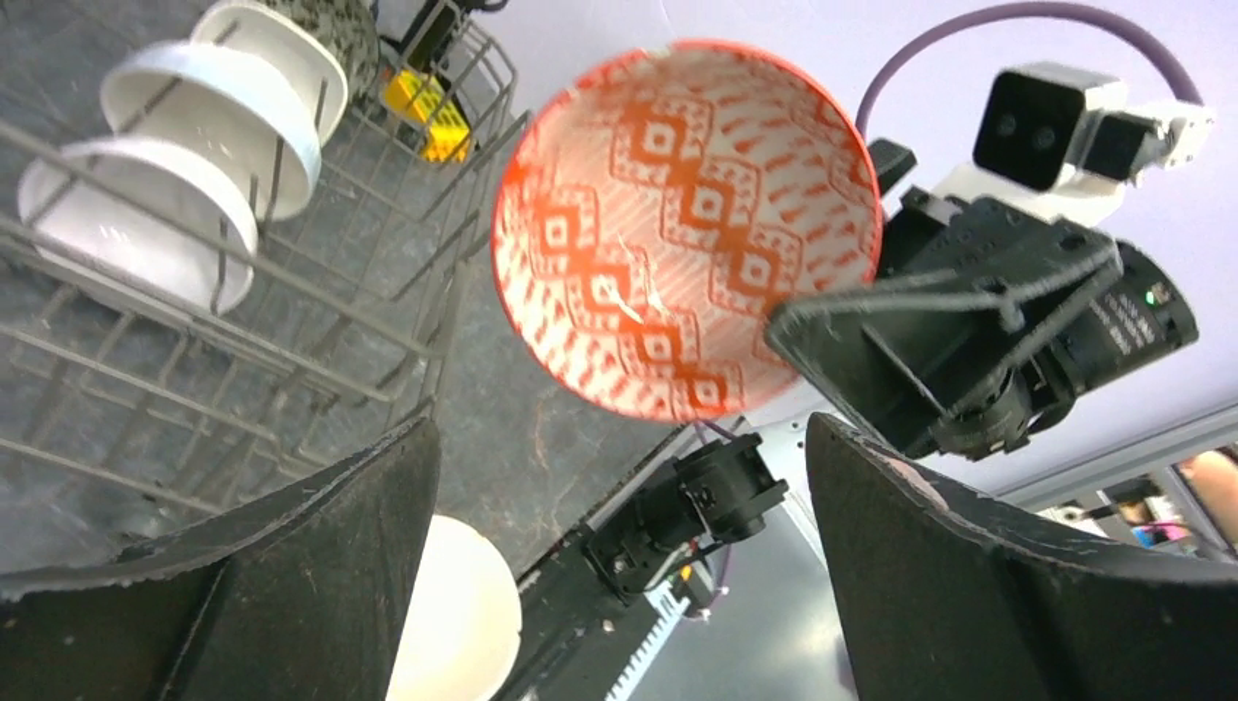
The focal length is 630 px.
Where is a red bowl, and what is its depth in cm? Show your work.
Position in the image: (689, 205)
Opposite edges: (563, 385), (799, 71)
Size in the image = sqrt((799 - 563)^2 + (385 - 71)^2) = 393 px
Actual size: about 11.8 cm
Depth = focal length * actual size / size in the image = 630 * 11.8 / 393 = 18.9 cm
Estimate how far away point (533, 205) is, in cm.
19.2
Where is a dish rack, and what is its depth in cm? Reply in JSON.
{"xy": [256, 412], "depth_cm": 42.5}
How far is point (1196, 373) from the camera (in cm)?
69.4
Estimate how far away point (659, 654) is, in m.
0.56
